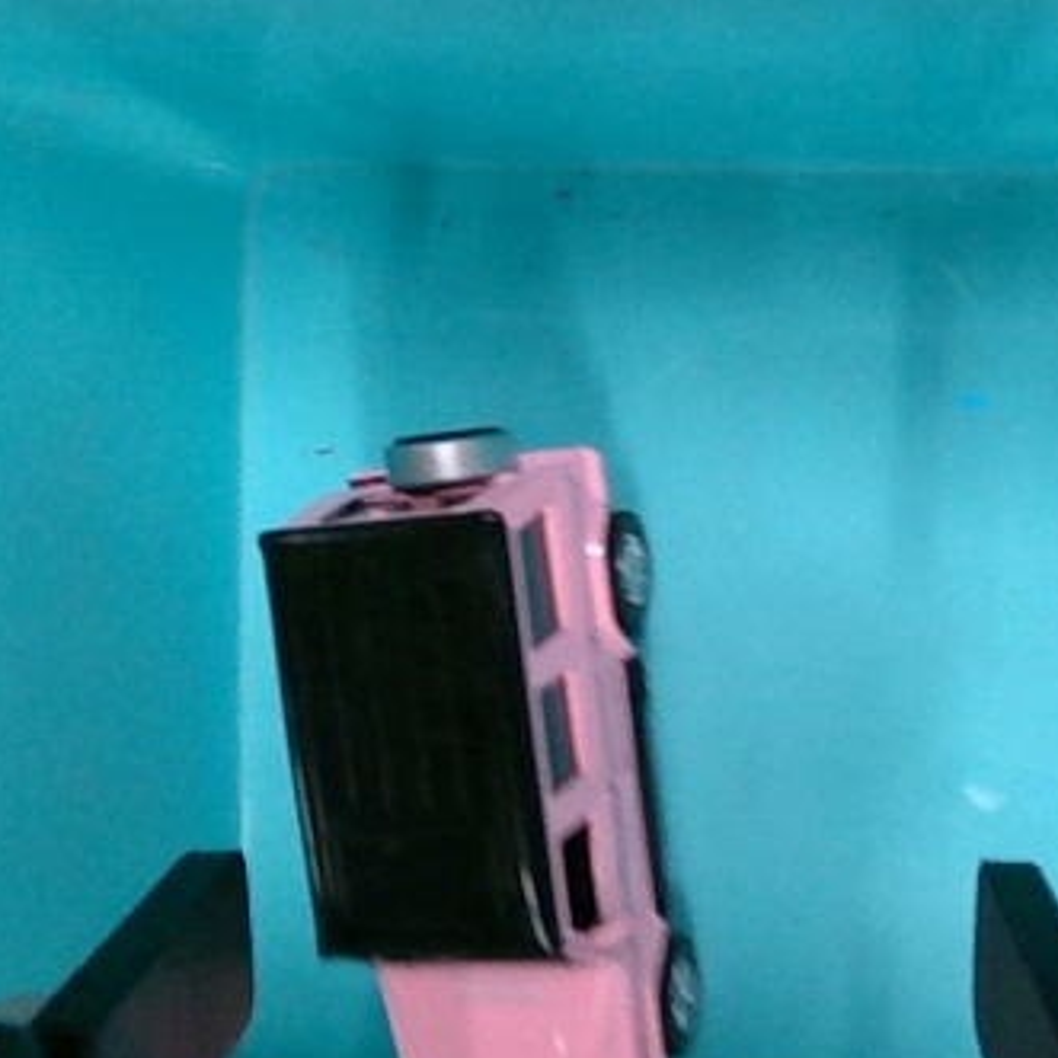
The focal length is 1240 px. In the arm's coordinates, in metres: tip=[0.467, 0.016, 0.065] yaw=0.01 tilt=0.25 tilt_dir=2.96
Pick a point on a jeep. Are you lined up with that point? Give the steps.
Jeep: at (487, 791)
Spot straight below the gripper: (733, 728)
Error right in the picture ≈ -0.029 m
Error up in the picture ≈ 0.003 m
Picture right, in the arm's axes = (cos(yaw), sin(yaw)) = (cos(0.01), sin(0.01)) = (1.000, 0.010)
Picture up, in the arm's axes = (-sin(yaw), cos(yaw)) = (-0.010, 1.000)
Move = error right * picture right + error up * picture up = -0.029 * (1.000, 0.010) + 0.003 * (-0.010, 1.000) = (-0.029, 0.003) m
Goal = tip + move = (0.467, 0.016) + (-0.029, 0.003) = (0.438, 0.019) m
Distance to move = sqrt((-0.029)^2 + 0.003^2) = 0.029 m
Lined up (within 0.02 m)? 0.029 >= 0.02, so no
